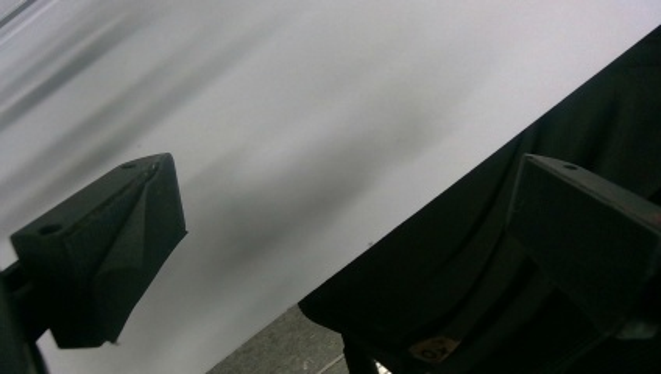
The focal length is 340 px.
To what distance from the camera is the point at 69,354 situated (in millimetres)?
100

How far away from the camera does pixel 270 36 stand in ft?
0.346

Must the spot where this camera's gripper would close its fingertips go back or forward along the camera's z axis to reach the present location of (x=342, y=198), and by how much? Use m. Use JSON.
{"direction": "forward", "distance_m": 0.021}

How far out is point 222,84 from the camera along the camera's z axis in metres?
0.106

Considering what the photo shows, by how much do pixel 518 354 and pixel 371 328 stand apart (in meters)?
0.106

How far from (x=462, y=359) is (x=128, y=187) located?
0.263 m

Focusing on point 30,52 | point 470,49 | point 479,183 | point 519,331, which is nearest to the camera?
point 30,52

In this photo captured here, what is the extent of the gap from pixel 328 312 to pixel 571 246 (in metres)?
0.197

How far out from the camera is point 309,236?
130 mm

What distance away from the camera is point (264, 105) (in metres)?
0.111

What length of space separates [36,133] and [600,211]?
0.144m

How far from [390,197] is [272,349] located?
90.8 cm

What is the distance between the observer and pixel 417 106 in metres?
0.125

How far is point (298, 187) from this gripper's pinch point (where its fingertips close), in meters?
0.023

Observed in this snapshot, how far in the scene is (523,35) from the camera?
127mm

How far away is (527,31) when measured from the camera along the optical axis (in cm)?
12.7

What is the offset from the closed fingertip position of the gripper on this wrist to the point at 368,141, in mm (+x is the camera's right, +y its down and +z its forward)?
(9, -12, 17)

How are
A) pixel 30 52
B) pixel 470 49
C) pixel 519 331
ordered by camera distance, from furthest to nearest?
1. pixel 519 331
2. pixel 470 49
3. pixel 30 52

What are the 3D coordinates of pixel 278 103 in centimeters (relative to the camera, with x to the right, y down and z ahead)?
(-1.7, -2.8, 11.2)

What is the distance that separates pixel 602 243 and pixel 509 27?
0.092m

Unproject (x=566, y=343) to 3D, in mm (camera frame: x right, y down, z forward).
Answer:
(163, 108, 232)

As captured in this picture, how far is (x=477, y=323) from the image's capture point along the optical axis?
239mm

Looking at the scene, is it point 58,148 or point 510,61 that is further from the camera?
point 510,61

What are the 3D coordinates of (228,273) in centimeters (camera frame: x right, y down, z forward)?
(-3.8, 3.2, 12.6)

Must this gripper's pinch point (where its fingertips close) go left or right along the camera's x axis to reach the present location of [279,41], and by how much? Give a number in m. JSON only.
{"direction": "left", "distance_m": 0.021}

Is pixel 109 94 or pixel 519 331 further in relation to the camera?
pixel 519 331

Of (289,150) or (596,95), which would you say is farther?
(596,95)
